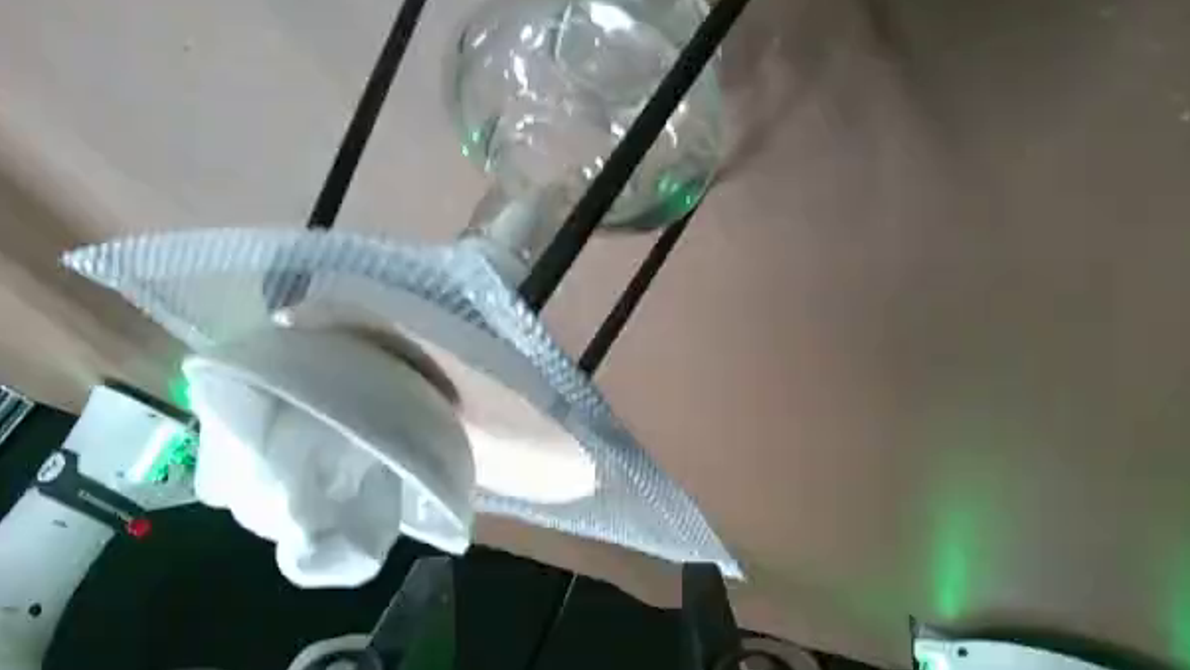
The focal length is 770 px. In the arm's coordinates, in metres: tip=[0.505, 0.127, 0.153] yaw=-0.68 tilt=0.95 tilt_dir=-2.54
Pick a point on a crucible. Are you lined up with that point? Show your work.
Crucible: at (406, 398)
Where the gripper would land if lowered straight down: (619, 476)
Error right in the image ≈ -0.040 m
Error up in the image ≈ 0.028 m
Image right, in the arm's axes = (cos(yaw), sin(yaw)) = (cos(-0.68), sin(-0.68)) = (0.778, -0.629)
Image up, in the arm's axes = (-sin(yaw), cos(yaw)) = (0.629, 0.778)
Move = error right * image right + error up * image up = -0.040 * (0.778, -0.629) + 0.028 * (0.629, 0.778) = (-0.014, 0.047) m
New position = tip + move = (0.505, 0.127) + (-0.014, 0.047) = (0.491, 0.174) m
Length of the move = sqrt((-0.014)^2 + 0.047^2) = 0.049 m
Lined up (within 0.02 m)? 0.049 >= 0.02, so no
